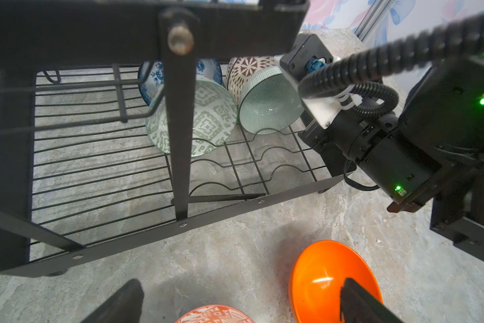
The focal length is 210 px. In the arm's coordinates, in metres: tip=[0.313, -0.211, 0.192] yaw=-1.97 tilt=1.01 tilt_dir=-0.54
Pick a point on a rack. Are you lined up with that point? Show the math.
Rack: pixel (89, 194)
Spot straight below the gripper: (207, 296)
Gap right in the picture ≈ -0.160 m
Gap up in the picture ≈ 0.107 m
Picture right, in the arm's axes = (cos(yaw), sin(yaw)) = (cos(-1.97), sin(-1.97)) = (-0.389, -0.921)
Picture up, in the arm's axes = (-sin(yaw), cos(yaw)) = (0.921, -0.389)
Move = gap right × picture right + gap up × picture up = -0.160 × (-0.389, -0.921) + 0.107 × (0.921, -0.389) = (0.161, 0.106) m
Target = tip + move = (0.313, -0.211) + (0.161, 0.106) = (0.474, -0.105) m
Distance to move = √(0.161² + 0.106²) = 0.193 m
Lined up (within 0.02 m)? 0.193 ≥ 0.02, so no
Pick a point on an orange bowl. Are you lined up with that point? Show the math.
Orange bowl: pixel (328, 263)
Spot straight below the gripper: (207, 296)
Gap right in the picture ≈ 0.148 m
Gap up in the picture ≈ 0.033 m
Picture right, in the arm's axes = (cos(yaw), sin(yaw)) = (cos(-1.97), sin(-1.97)) = (-0.389, -0.921)
Picture up, in the arm's axes = (-sin(yaw), cos(yaw)) = (0.921, -0.389)
Move = gap right × picture right + gap up × picture up = 0.148 × (-0.389, -0.921) + 0.033 × (0.921, -0.389) = (-0.027, -0.149) m
Target = tip + move = (0.313, -0.211) + (-0.027, -0.149) = (0.286, -0.360) m
Distance to move = √((-0.027)² + (-0.149)²) = 0.151 m
Lined up (within 0.02 m)? 0.151 ≥ 0.02, so no
